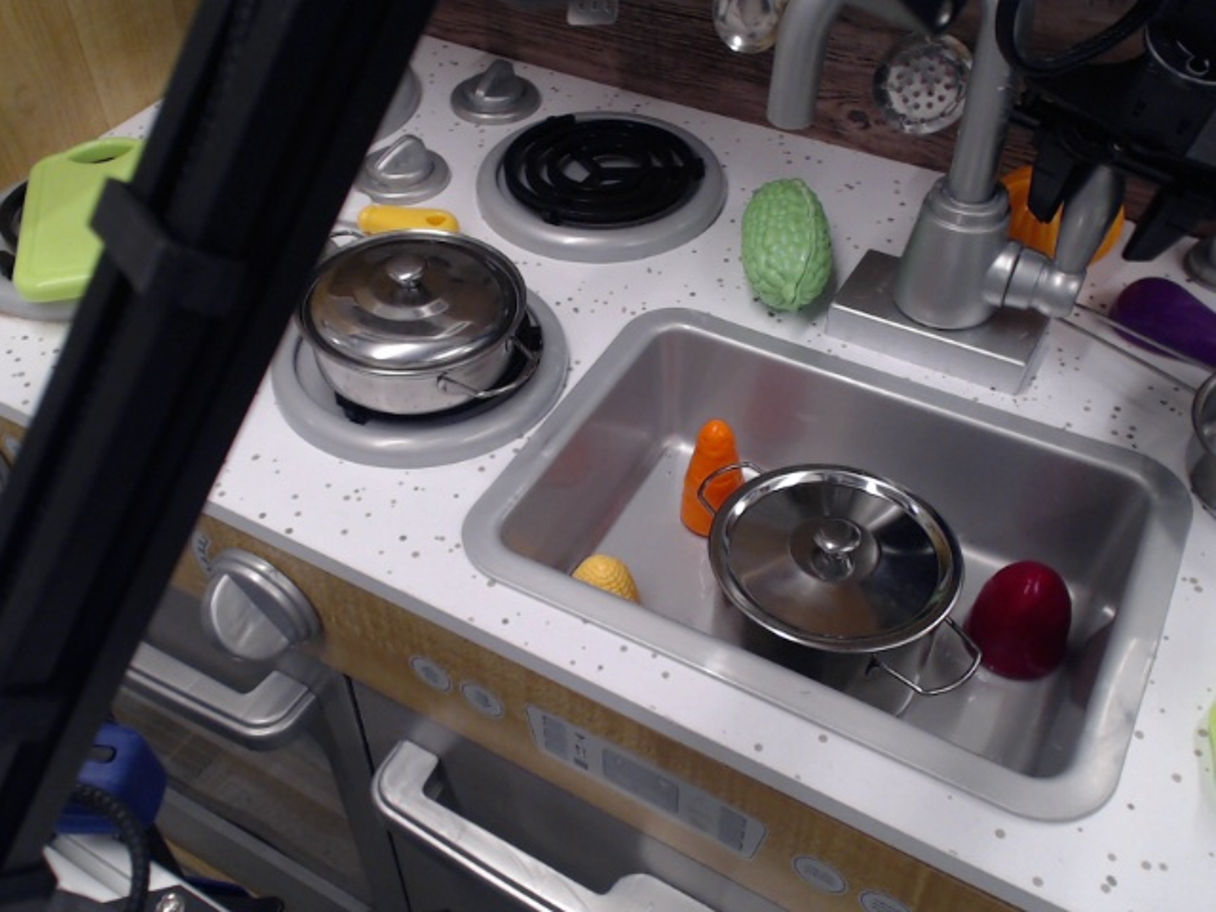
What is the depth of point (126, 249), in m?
0.161
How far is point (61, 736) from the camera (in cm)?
18.3
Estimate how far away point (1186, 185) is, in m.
0.443
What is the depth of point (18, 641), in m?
0.168
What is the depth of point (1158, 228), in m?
0.461
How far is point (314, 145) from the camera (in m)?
0.155
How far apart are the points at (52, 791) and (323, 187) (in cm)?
10.9
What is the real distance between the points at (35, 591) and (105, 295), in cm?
4.4
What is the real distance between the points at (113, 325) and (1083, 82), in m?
0.396
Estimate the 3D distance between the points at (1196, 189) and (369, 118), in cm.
38.3
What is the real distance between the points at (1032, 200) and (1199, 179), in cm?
6.5
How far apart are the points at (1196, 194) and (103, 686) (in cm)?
41.9
